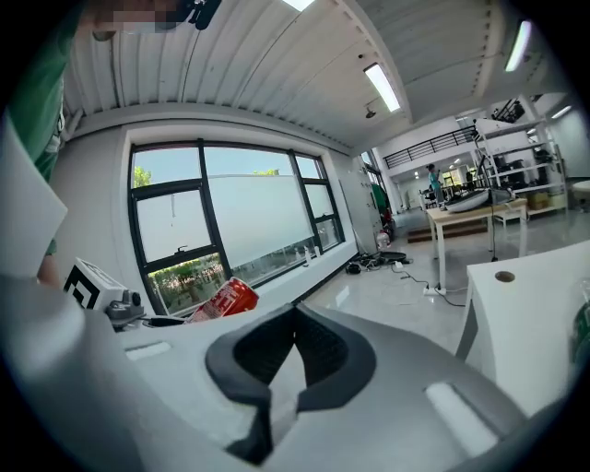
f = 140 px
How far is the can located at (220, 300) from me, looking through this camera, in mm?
157 mm
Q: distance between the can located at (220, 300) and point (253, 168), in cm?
227.4 cm
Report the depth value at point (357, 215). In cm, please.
277.6 cm
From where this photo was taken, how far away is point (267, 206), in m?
2.088 m
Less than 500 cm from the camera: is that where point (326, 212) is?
Yes
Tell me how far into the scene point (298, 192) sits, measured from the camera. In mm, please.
2532 mm
